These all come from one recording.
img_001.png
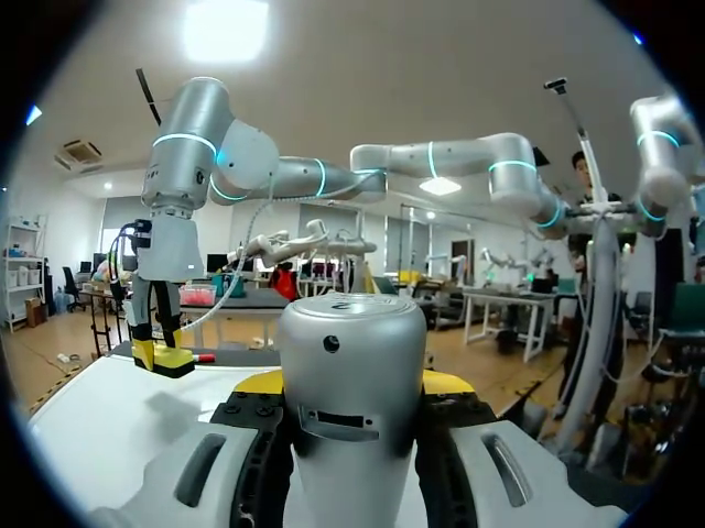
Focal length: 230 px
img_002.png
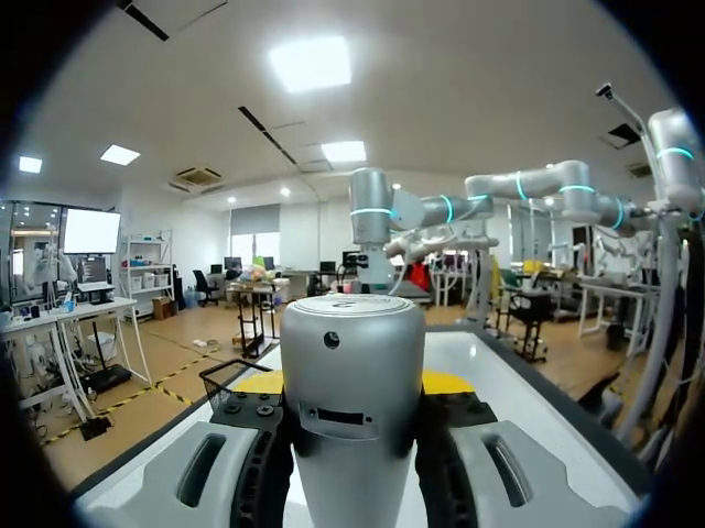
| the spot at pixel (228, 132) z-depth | 2.2 m. |
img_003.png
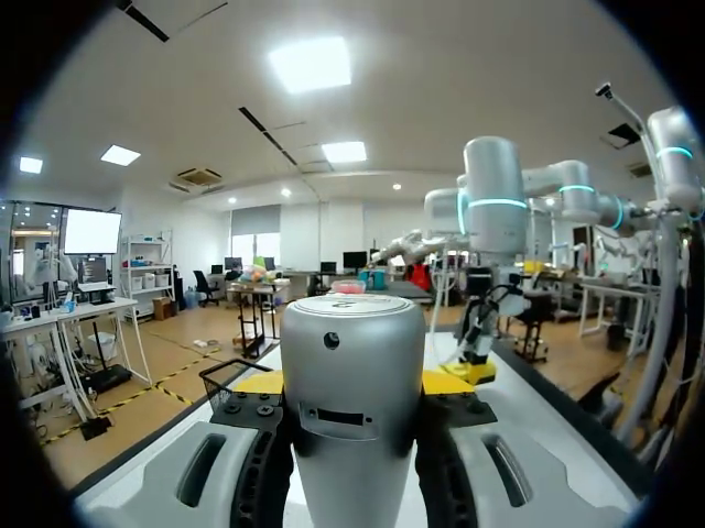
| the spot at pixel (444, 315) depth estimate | 3.7 m. |
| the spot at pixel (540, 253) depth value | 3.7 m. |
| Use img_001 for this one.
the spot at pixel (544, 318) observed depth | 2.5 m. |
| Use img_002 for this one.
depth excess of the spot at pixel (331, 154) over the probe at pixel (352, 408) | 3.1 m. |
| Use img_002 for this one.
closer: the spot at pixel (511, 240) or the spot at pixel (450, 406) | The spot at pixel (450, 406). |
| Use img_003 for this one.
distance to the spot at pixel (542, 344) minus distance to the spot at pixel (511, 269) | 1.8 m. |
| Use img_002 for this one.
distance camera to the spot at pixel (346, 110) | 2.1 m. |
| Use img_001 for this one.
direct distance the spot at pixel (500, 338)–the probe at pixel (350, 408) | 3.6 m. |
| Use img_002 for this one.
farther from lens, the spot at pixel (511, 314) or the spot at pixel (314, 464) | The spot at pixel (511, 314). |
